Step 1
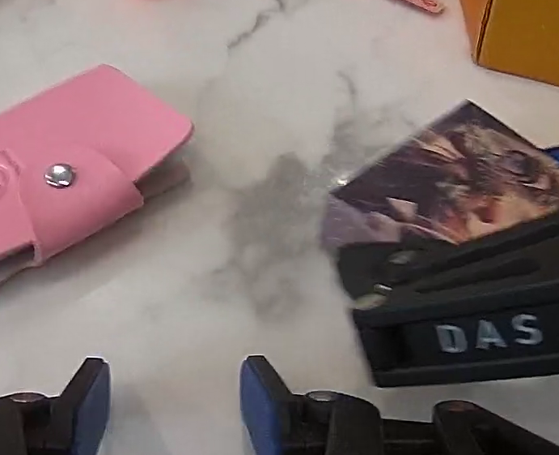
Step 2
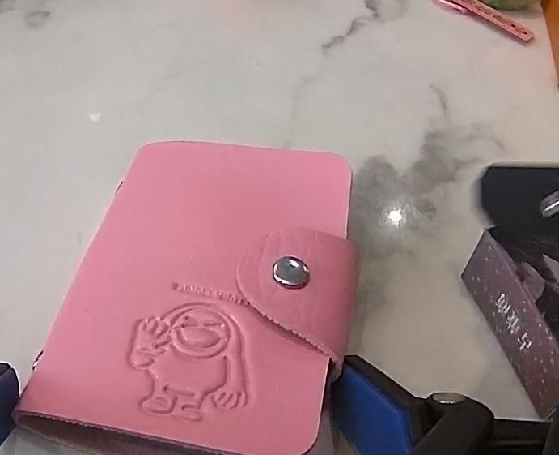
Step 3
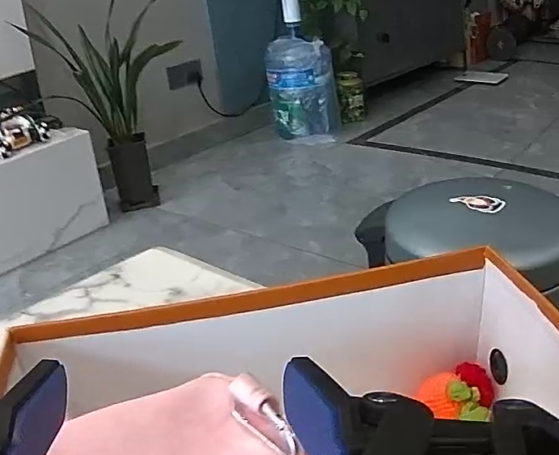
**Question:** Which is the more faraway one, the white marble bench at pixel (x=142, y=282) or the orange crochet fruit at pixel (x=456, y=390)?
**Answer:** white marble bench

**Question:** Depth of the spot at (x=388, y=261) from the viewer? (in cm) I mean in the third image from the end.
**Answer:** 14.9

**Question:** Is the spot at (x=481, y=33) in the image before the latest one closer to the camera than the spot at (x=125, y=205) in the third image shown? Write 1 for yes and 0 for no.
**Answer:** 1

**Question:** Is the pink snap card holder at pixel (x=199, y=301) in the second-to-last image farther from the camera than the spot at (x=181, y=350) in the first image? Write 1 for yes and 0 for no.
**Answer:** 0

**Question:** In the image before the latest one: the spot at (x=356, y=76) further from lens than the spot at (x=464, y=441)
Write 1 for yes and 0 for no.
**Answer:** 1

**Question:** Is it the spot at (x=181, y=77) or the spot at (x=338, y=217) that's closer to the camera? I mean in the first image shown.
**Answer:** spot at (x=338, y=217)

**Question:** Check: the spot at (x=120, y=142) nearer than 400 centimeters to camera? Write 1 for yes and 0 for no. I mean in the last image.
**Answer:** 1

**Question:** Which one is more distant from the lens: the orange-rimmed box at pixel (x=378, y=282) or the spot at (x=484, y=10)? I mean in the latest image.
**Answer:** spot at (x=484, y=10)

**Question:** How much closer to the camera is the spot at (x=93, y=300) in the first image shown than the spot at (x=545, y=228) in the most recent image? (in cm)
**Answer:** 44.0

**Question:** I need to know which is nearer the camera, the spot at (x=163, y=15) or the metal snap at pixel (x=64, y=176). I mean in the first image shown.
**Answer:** metal snap at pixel (x=64, y=176)

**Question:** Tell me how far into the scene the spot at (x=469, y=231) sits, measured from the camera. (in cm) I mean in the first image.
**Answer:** 18.3

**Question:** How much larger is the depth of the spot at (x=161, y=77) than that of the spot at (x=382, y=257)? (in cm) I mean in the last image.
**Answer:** 142.7

